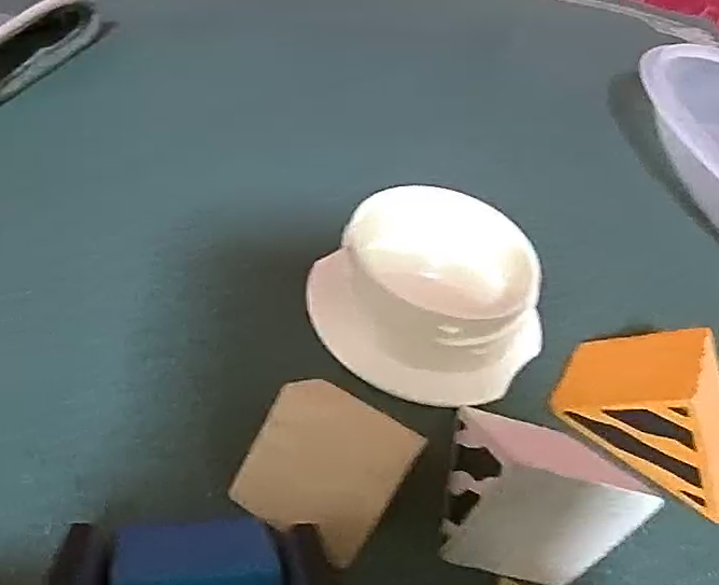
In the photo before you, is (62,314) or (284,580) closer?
(284,580)

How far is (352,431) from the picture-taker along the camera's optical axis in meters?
0.118

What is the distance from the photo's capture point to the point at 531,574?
0.123m

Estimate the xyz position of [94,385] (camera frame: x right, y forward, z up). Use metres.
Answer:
(-0.061, 0.143, -0.021)

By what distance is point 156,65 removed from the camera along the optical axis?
0.264m

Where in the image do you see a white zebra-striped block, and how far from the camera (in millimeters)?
(545, 507), 110 millimeters

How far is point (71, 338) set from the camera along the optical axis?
152 mm

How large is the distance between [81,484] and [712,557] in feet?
0.495

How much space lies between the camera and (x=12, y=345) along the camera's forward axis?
147 mm

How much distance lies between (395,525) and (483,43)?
0.280 m

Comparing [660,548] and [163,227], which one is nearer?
[660,548]

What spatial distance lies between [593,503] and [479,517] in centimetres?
2.1

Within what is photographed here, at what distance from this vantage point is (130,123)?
22.8 centimetres

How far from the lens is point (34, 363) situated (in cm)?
14.4

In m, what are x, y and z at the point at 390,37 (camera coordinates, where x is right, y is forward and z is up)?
(0.020, 0.319, 0.128)

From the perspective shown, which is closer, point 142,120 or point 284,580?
point 284,580

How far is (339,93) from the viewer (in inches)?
10.43

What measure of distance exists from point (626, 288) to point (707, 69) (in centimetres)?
19.4

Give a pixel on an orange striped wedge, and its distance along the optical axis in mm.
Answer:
(658, 416), 143 mm
